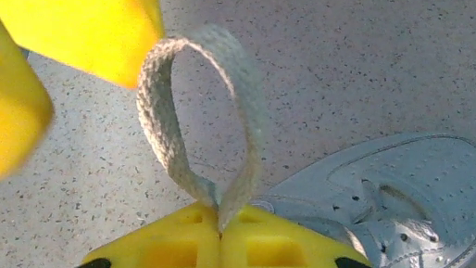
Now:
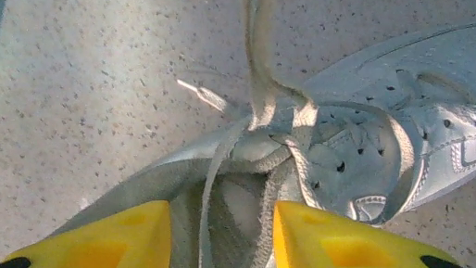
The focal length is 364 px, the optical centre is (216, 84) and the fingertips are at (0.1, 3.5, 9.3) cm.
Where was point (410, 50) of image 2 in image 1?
[377, 159]
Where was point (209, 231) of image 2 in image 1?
out of view
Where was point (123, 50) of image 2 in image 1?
[122, 137]
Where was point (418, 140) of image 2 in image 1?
[375, 254]
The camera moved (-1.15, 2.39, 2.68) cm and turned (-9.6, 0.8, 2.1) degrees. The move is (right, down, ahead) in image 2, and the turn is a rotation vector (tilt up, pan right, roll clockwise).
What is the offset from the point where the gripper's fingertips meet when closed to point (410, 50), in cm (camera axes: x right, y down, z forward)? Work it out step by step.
In image 1: (377, 159)
Lens distortion: small
Without the rotation = (377, 159) rotated by (9.6, -0.8, -2.1) degrees = (369, 91)
Disparity in x = 369 − 410 = -41 px
Pixels from centre = 369 − 216 = 153 px
Depth = (focal length × move right − pixels from centre × move ahead) / disparity = (364 × (-1.15) − 153 × 2.68) / (-41) = (-418.6 − 410.04) / (-41) = -828.64 / (-41) = 20.2 cm
Right of the camera = (x − centre x) × depth / focal length = (410 − 216) × 20.2 / 364 = 10.8 cm
Down from the camera = (y − centre y) × depth / focal length = (50 − 84) × 20.2 / 364 = -1.9 cm
Offset = (right, down, depth) − fingertips = (10.8, -1.9, 20.2) − (0.1, 3.5, 9.3) = (10.7, -5.4, 10.9) cm
If I closed now, would that point be between the fingertips? no
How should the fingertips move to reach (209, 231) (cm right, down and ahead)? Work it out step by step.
In image 1: out of view, so can't triangulate
Depth ≈ 14.6 cm
Right of the camera = (x − centre x) × depth / focal length = (209 − 216) × 14.6 / 364 = -0.3 cm
Down from the camera = (y − centre y) × depth / focal length = (231 − 84) × 14.6 / 364 = 5.9 cm
Offset = (right, down, depth) − fingertips = (-0.3, 5.9, 14.6) − (0.1, 3.5, 9.3) = (-0.4, 2.4, 5.3) cm
If I closed now, would that point be between the fingertips? no
